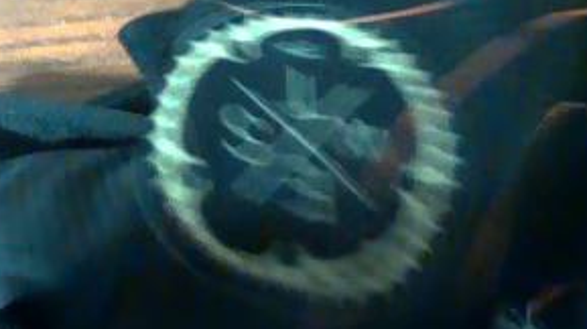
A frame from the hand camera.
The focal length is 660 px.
Who's closer to the camera, the point at (482, 325) or the point at (23, 7)? Answer: the point at (482, 325)
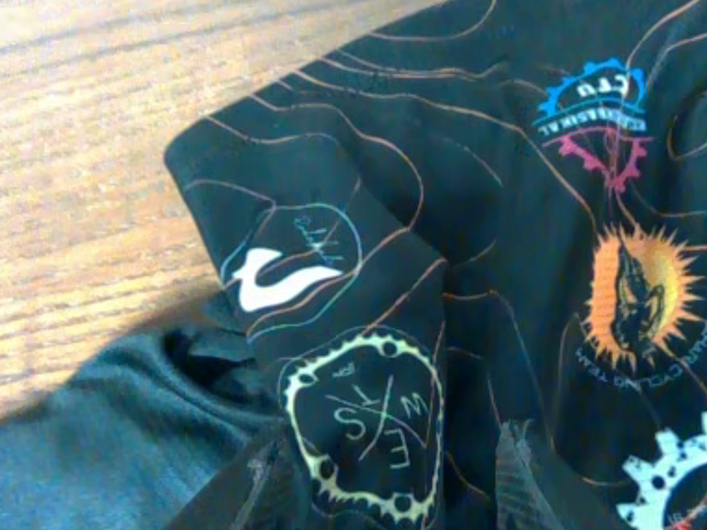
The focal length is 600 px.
Who's closer to the camera, the point at (125, 521) or the point at (576, 519)? Answer: the point at (576, 519)
